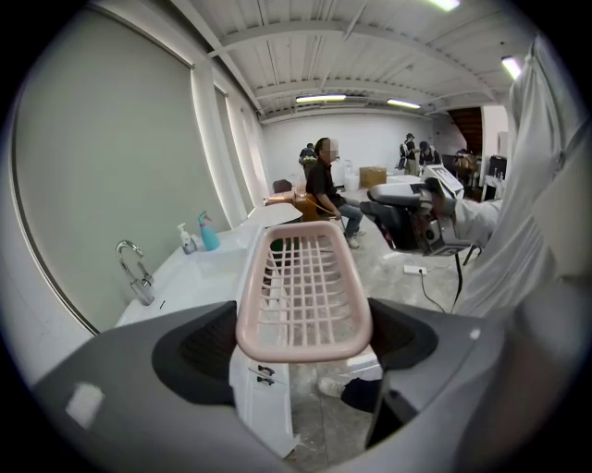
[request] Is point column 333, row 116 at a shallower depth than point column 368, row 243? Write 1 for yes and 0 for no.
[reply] 0
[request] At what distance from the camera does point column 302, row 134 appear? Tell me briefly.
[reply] It's 359 cm away.
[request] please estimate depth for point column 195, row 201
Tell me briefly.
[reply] About 105 cm from the camera.
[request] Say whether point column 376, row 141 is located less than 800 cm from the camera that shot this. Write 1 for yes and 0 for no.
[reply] 1
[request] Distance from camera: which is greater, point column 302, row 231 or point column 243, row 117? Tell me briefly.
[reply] My answer is point column 243, row 117.
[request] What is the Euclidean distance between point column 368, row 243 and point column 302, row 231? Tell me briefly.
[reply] About 184 cm apart.
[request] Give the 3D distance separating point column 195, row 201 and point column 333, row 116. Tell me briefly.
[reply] Roughly 444 cm.
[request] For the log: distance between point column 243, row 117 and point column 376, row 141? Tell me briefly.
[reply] The distance is about 387 cm.
